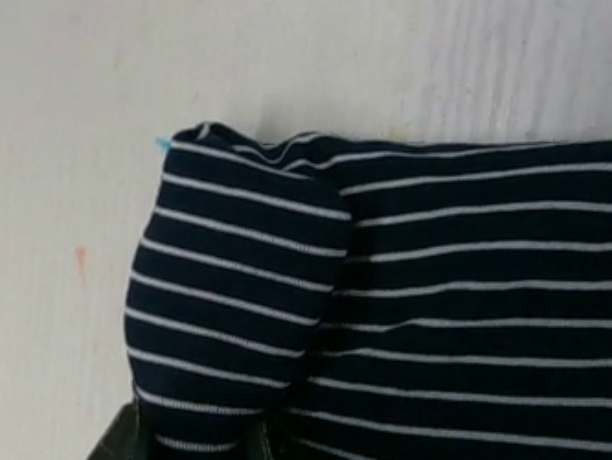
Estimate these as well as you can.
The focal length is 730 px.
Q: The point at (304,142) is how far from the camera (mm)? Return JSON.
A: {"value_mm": 150}
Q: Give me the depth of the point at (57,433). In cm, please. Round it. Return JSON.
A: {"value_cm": 18}
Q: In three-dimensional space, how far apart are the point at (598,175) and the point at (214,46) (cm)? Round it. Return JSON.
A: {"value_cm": 9}
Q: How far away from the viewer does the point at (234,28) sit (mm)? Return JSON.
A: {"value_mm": 165}
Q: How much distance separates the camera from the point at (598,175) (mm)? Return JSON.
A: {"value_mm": 126}
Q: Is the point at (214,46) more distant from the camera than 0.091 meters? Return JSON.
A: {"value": true}
